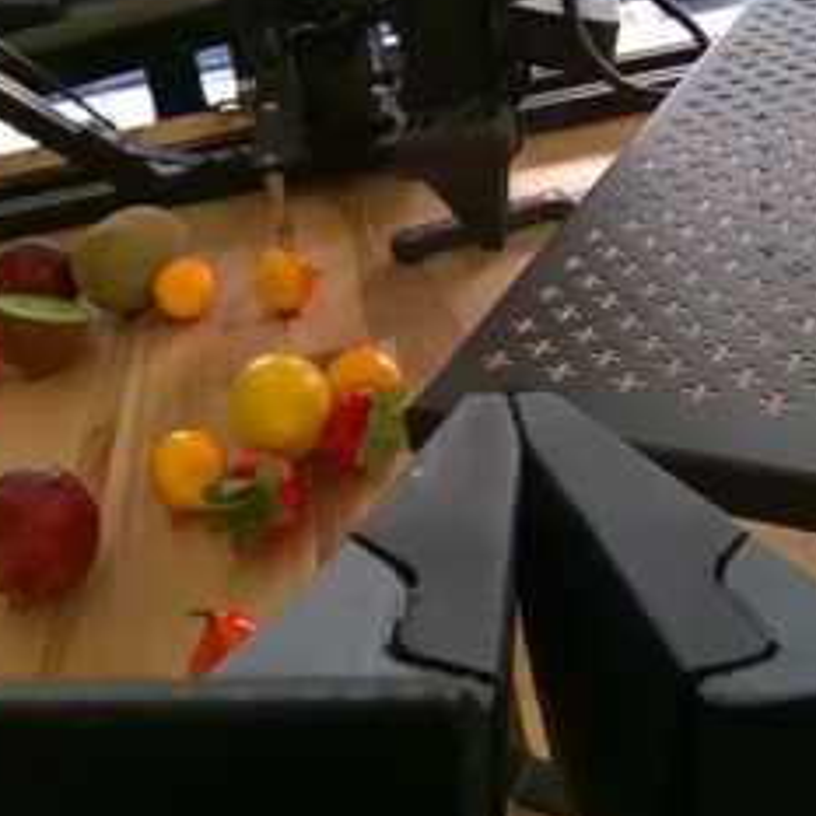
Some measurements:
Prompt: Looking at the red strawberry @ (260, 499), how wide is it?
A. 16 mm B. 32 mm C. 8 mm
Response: B

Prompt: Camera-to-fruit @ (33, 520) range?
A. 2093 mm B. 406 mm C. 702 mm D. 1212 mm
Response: B

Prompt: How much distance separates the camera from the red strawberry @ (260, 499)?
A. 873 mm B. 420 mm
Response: B

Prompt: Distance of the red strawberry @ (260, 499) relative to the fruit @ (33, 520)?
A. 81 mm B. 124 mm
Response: A

